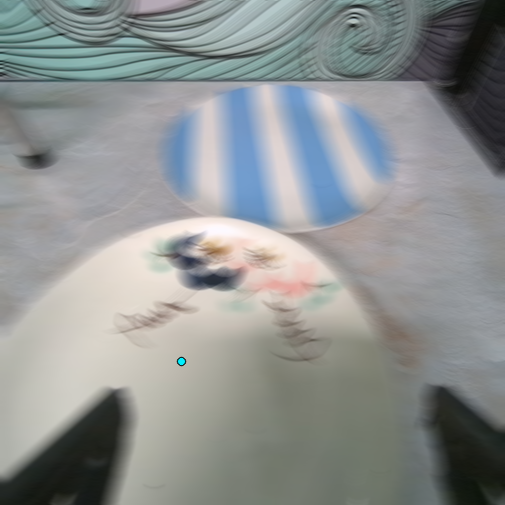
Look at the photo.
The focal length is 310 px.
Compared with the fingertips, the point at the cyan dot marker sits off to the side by 52mm to the left.
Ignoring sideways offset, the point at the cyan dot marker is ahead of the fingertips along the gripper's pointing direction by 62mm.
